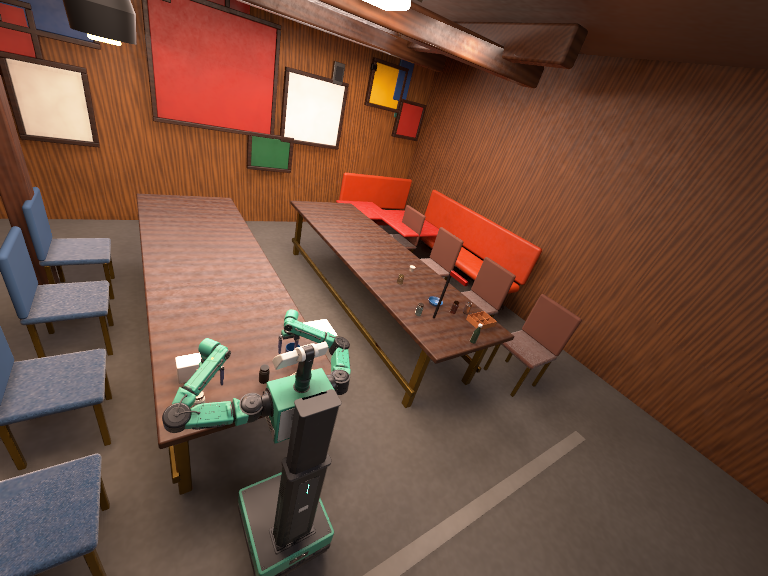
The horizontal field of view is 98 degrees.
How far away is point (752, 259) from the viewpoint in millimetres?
2935

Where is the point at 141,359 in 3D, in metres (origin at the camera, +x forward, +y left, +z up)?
(2.731, 1.972, -0.581)

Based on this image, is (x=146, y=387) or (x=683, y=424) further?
(x=683, y=424)

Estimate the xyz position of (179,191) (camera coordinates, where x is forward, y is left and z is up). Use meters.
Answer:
(4.707, 2.866, 1.352)

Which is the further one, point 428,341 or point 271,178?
point 271,178

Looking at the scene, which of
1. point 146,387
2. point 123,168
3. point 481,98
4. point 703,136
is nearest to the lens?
point 146,387

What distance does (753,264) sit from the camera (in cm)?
293.3

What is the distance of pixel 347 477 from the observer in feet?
7.60

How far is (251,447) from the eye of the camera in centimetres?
233.5

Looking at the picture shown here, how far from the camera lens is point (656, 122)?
3.38 meters

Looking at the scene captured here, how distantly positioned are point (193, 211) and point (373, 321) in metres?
2.28

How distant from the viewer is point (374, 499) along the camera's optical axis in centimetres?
223.6

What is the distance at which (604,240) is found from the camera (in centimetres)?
387.2

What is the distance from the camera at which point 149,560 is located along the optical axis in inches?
67.66

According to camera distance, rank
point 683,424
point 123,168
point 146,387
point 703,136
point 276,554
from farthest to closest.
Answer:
point 123,168 → point 683,424 → point 703,136 → point 146,387 → point 276,554

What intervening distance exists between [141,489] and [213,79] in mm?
4405

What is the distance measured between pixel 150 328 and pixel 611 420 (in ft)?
13.70

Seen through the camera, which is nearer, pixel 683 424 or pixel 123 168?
pixel 683 424

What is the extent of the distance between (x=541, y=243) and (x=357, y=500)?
3799 millimetres

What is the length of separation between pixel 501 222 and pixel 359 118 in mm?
2845

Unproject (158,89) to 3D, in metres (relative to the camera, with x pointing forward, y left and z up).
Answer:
(3.940, 2.645, 2.328)

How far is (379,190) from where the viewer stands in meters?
5.84

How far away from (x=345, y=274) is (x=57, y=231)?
3424mm
